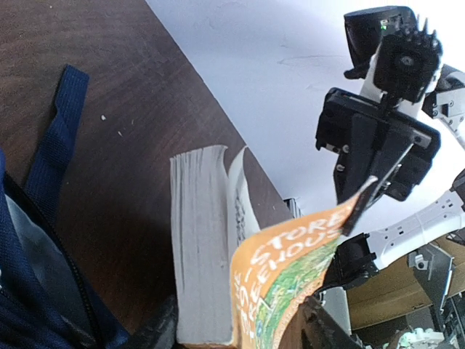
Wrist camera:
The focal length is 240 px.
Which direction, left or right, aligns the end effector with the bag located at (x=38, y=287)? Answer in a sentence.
Relative to the end effector, the bag located at (x=38, y=287) falls on the left.
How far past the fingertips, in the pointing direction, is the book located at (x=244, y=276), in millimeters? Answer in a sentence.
Looking down the gripper's axis, the fingertips are behind the book located at (x=244, y=276) by 15mm.
